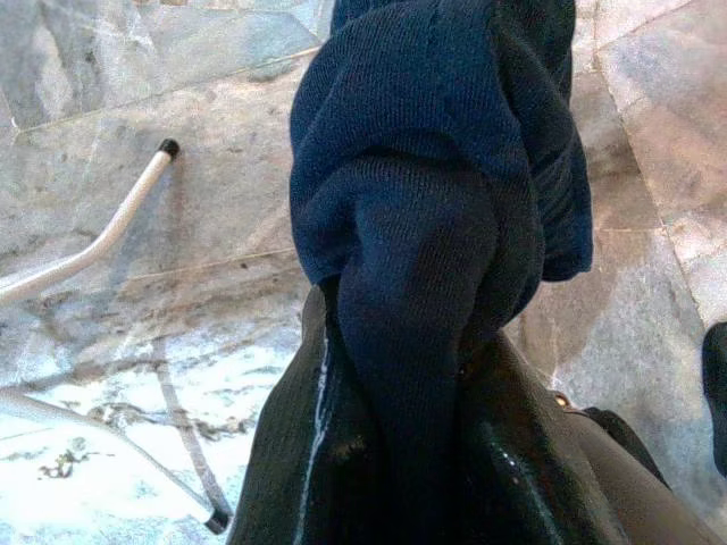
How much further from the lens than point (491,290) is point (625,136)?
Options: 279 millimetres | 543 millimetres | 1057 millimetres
543 millimetres
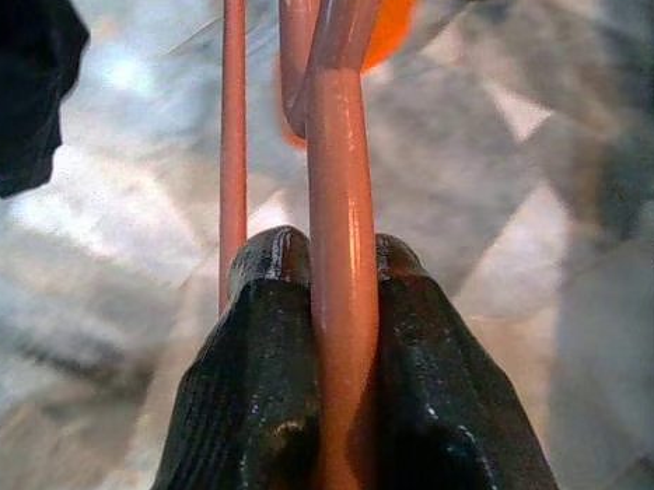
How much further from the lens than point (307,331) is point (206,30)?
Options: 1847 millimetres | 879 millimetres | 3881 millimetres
879 millimetres
